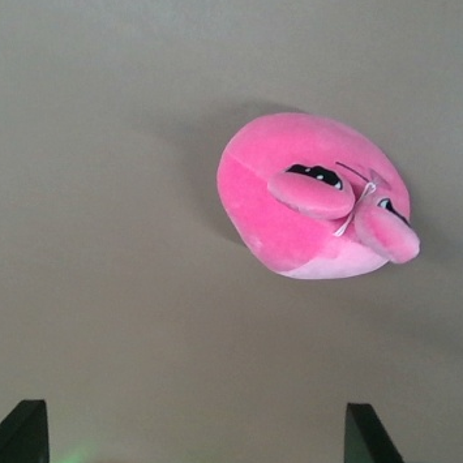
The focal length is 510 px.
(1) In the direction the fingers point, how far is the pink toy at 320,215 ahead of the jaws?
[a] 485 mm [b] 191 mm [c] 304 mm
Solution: [b]
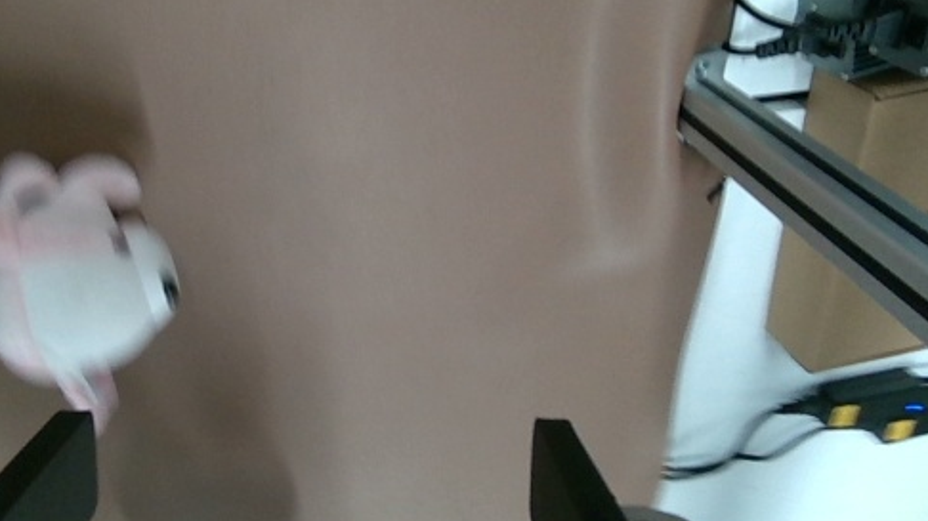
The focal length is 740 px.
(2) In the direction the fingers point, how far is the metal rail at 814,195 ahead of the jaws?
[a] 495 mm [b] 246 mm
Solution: [b]
